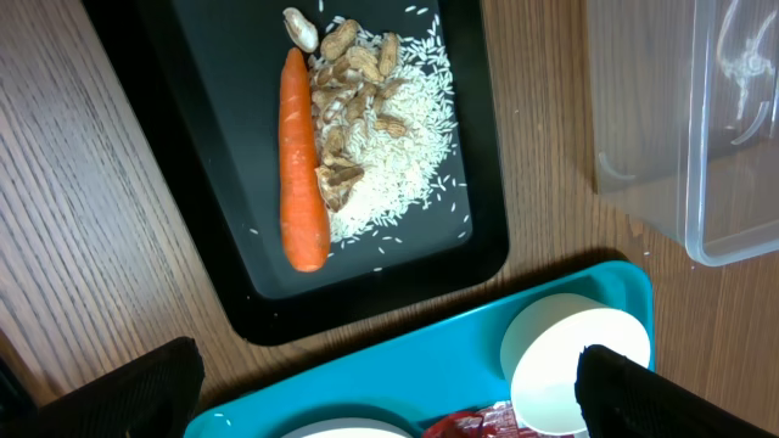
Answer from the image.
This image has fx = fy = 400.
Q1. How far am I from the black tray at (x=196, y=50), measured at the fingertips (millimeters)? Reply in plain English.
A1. The Euclidean distance from the gripper fingertips to the black tray at (x=196, y=50) is 215 mm.

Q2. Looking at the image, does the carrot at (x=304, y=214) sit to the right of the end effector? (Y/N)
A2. N

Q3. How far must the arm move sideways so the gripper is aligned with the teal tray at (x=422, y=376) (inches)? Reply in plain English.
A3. The lateral move that lines the hand up with the teal tray at (x=422, y=376) is 1.1 in to the right.

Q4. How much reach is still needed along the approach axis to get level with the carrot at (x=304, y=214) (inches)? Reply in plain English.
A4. The remaining forward travel before the fingers are even with the carrot at (x=304, y=214) is 5.9 in.

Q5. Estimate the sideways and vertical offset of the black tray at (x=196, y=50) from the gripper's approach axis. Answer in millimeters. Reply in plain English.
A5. The sideways and vertical offset from the gripper's axis to the black tray at (x=196, y=50) is 111 mm to the left and 61 mm up.

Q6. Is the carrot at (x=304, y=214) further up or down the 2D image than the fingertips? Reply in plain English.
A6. In the 2D image, the carrot at (x=304, y=214) appears further up.

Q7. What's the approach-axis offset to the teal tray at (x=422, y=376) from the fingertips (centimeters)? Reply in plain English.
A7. Counting only the direction the gripper points, the teal tray at (x=422, y=376) is ahead of the jaw tips by 17.6 cm.

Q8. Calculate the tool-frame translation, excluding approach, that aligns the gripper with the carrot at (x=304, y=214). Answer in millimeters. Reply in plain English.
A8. In the end effector's frame, pointing the fingers straight at the carrot at (x=304, y=214) calls for a shift of 52 mm to the left and 32 mm down.

